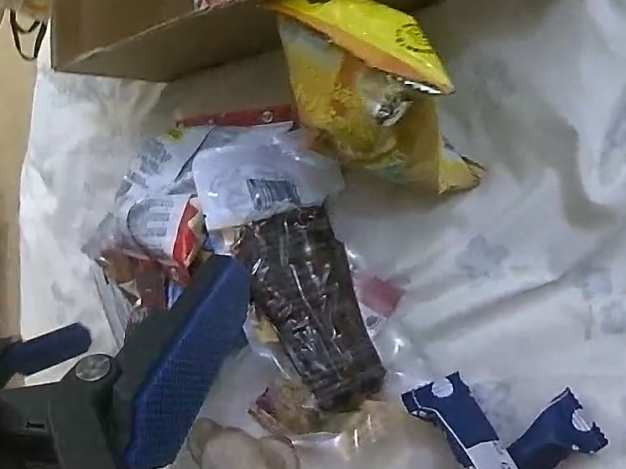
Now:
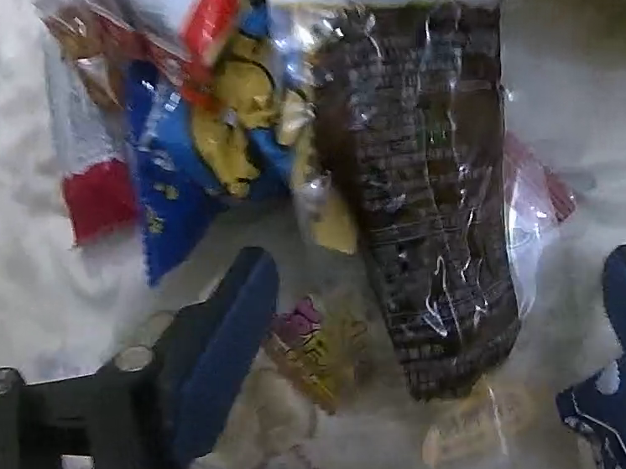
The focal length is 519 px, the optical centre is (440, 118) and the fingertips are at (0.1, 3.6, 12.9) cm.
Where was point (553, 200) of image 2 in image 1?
[384, 295]
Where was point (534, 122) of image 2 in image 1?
[366, 256]
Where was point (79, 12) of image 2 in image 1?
[115, 254]
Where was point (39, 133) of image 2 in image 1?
[103, 334]
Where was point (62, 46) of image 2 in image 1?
[107, 275]
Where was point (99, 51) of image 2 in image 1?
[130, 277]
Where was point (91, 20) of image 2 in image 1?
[123, 259]
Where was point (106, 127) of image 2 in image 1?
[141, 316]
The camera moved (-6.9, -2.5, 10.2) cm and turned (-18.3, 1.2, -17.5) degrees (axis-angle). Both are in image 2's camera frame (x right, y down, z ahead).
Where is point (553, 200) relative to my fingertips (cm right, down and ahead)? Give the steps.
Match in image 1: (384, 295)
Lens distortion: small
With the camera's turn undone = (384, 295) rotated by (18.3, -1.2, 17.5) degrees = (352, 100)
Shift in x = 352 − 553 = -201 px
Pixels from centre = 352 − 440 = -88 px
Depth = (focal length × move right − pixels from centre × move ahead) ÷ shift = (519 × (-6.9) − (-88) × 10.2) ÷ (-201) = (-3581.1 − (-897.6)) ÷ (-201) = -2683.5 ÷ (-201) = 13.4 cm
Right of the camera = (x − centre x) × depth ÷ focal length = (553 − 440) × 13.4 ÷ 519 = 2.9 cm
Down from the camera = (y − centre y) × depth ÷ focal length = (200 − 118) × 13.4 ÷ 519 = 2.1 cm
Offset = (right, down, depth) − fingertips = (2.9, 2.1, 13.4) − (0.1, 3.6, 12.9) = (2.8, -1.5, 0.5) cm
Would the fingertips close on that exact spot? maybe
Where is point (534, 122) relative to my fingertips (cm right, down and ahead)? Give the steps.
Match in image 1: (366, 256)
Lens distortion: small
With the camera's turn undone = (366, 256) rotated by (18.3, -1.2, 17.5) degrees = (345, 60)
Shift in x = 345 − 534 = -189 px
Pixels from centre = 345 − 440 = -95 px
Depth = (focal length × move right − pixels from centre × move ahead) ÷ shift = (519 × (-6.9) − (-95) × 10.2) ÷ (-189) = (-3581.1 − (-969)) ÷ (-189) = -2612.1 ÷ (-189) = 13.8 cm
Right of the camera = (x − centre x) × depth ÷ focal length = (534 − 440) × 13.8 ÷ 519 = 2.5 cm
Down from the camera = (y − centre y) × depth ÷ focal length = (122 − 118) × 13.8 ÷ 519 = 0.1 cm
Offset = (right, down, depth) − fingertips = (2.5, 0.1, 13.8) − (0.1, 3.6, 12.9) = (2.4, -3.5, 0.9) cm
Would the fingertips close on that exact spot? no
